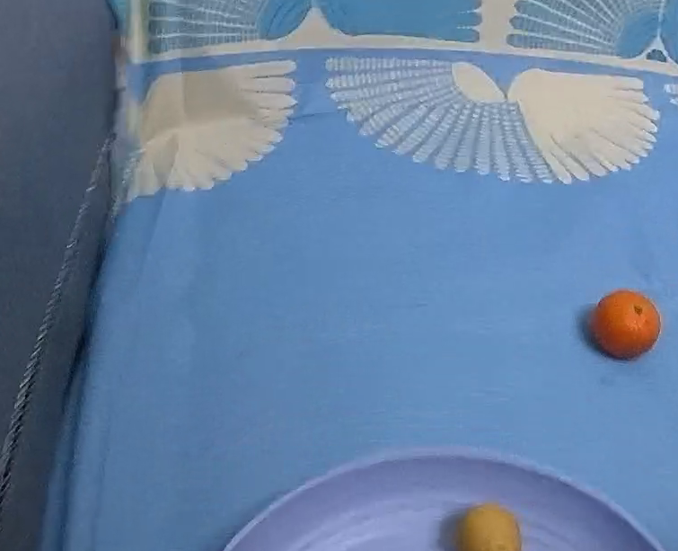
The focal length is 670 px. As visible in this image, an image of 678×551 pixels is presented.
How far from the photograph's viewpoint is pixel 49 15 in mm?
415

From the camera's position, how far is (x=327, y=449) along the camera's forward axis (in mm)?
302

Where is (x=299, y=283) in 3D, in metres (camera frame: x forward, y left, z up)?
(0.390, 0.023, -0.004)

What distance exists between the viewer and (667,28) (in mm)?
542

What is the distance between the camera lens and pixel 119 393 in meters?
0.32

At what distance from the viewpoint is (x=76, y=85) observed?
0.41 m

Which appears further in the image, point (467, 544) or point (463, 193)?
point (463, 193)

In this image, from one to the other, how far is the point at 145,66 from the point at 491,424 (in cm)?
38.7

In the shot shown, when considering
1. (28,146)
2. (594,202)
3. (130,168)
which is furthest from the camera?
(130,168)

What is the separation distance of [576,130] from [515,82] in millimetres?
73

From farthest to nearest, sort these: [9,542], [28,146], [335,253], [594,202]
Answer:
[594,202] > [335,253] > [28,146] > [9,542]

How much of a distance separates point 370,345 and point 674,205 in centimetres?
25.9

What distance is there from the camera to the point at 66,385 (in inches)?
12.82

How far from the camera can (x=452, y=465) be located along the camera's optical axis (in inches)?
10.38

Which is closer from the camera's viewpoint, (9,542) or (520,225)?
(9,542)

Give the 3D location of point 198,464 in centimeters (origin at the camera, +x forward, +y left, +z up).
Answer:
(29.3, 6.6, -8.4)

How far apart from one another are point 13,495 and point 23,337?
0.08 metres

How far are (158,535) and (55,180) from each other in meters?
0.21

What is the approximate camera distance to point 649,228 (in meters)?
0.42

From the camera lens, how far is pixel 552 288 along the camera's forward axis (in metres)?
0.38

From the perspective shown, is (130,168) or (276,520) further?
(130,168)

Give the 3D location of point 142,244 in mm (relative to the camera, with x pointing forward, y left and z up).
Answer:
(413, 124, 23)

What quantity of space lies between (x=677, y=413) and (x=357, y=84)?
0.36m
